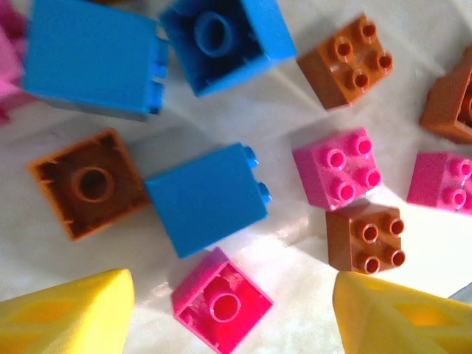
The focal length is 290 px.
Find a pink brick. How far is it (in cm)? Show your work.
Position in the image: (218, 304)
Edges: (189, 275), (248, 331)
Size in pixels = √((248 − 189)² + (331 − 275)²) = 81 px
Physical size ≈ 3.5 cm
Distance = focal length × physical size / size in pixels = 290 × 3.5 / 81 = 12.5 cm
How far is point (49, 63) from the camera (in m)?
0.091
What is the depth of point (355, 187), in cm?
13.7
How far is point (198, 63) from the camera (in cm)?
10.8
